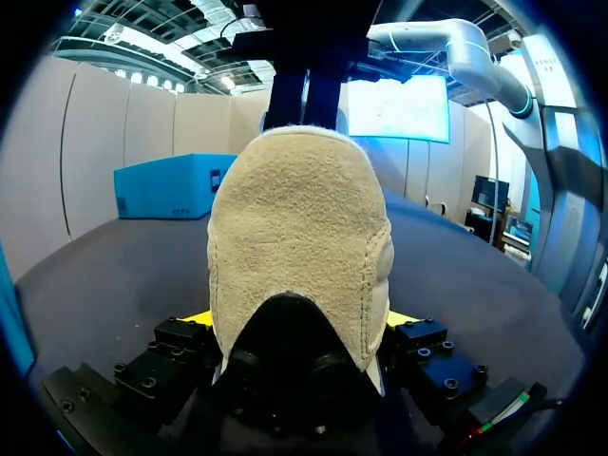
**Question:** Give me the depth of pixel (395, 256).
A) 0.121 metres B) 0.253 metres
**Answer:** B) 0.253 metres

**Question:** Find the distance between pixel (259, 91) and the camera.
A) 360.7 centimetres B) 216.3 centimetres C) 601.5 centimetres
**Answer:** B) 216.3 centimetres

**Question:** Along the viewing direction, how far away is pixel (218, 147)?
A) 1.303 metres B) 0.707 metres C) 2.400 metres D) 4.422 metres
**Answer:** C) 2.400 metres

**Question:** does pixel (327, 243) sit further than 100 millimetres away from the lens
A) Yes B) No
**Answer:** B) No

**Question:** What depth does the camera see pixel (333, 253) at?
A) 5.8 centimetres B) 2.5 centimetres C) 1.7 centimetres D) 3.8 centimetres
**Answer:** A) 5.8 centimetres

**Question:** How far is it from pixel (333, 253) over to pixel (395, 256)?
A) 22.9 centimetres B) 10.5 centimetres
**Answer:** A) 22.9 centimetres

